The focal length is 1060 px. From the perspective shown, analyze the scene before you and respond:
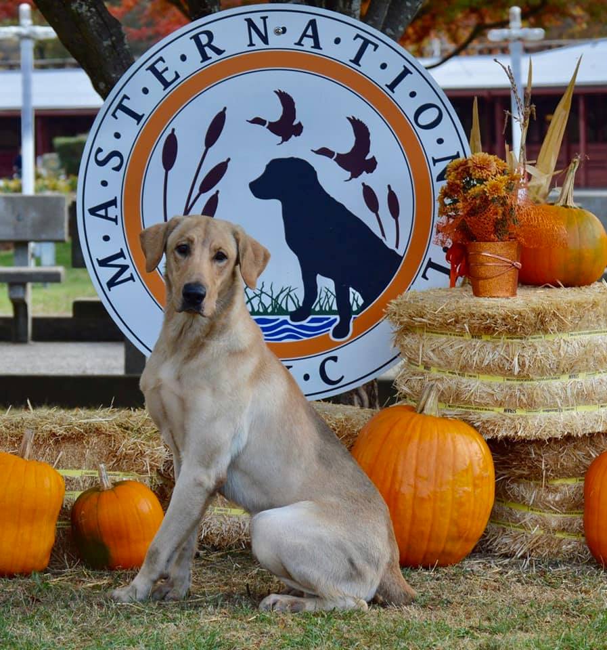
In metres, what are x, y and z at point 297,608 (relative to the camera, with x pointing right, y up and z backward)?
(-0.02, -1.15, -4.32)

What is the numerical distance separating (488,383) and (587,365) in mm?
503

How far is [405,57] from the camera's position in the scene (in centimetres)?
601

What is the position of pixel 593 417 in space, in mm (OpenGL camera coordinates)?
(1436, -458, -5273)

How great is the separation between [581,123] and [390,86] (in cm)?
2506

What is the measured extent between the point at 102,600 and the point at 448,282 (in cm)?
272

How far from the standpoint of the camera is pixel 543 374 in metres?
5.20

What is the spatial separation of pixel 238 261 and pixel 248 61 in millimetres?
2009

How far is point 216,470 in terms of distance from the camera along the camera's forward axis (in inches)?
171

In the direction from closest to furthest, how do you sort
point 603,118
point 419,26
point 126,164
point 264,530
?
point 264,530, point 126,164, point 419,26, point 603,118

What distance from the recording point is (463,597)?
4723 millimetres

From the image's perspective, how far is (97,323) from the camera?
12148 millimetres

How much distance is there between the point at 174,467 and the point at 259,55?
2416 millimetres

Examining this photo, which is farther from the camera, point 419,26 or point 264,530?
point 419,26

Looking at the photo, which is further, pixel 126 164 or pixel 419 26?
pixel 419 26

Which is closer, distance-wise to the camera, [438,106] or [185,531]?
[185,531]

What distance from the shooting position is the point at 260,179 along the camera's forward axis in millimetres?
6086

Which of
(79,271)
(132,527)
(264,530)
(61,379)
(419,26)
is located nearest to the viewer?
(264,530)

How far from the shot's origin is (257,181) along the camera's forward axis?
609 centimetres

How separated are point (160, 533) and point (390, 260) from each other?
94.6 inches

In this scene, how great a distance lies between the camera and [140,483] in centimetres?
535

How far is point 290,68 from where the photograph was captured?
6.04 metres

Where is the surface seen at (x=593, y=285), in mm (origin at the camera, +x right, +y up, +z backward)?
(1547, 211, -5680)
